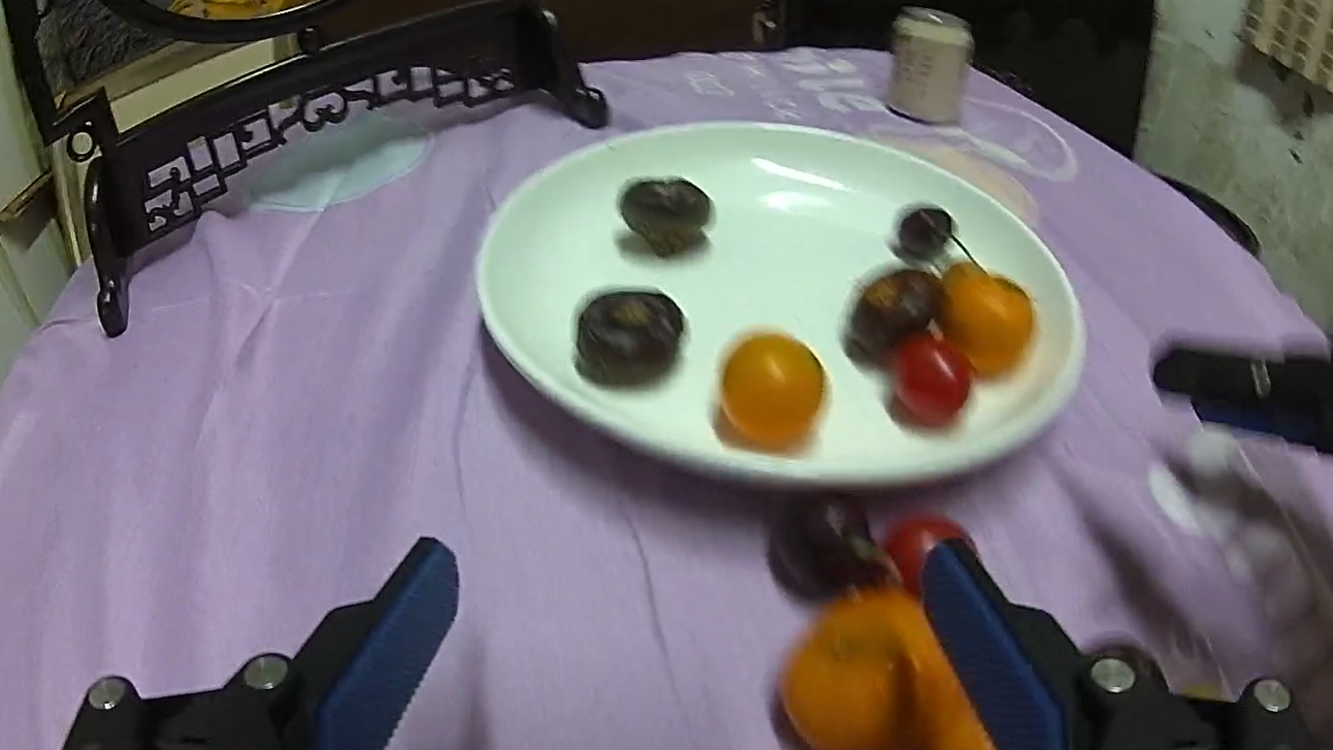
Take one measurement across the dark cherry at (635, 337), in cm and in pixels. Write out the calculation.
Real size ≈ 3.7 cm
Edges: (576, 337), (682, 337)
Size in the image = 682 − 576 = 106 px
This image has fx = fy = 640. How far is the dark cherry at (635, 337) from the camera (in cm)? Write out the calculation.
Depth = focal length × real size / size in the image = 640 × 3.7 / 106 = 22.3 cm
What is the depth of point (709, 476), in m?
0.21
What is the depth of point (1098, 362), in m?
0.25
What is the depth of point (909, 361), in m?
0.21
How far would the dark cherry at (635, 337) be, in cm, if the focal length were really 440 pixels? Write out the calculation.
Depth = focal length × real size / size in the image = 440 × 3.7 / 106 = 15.4 cm
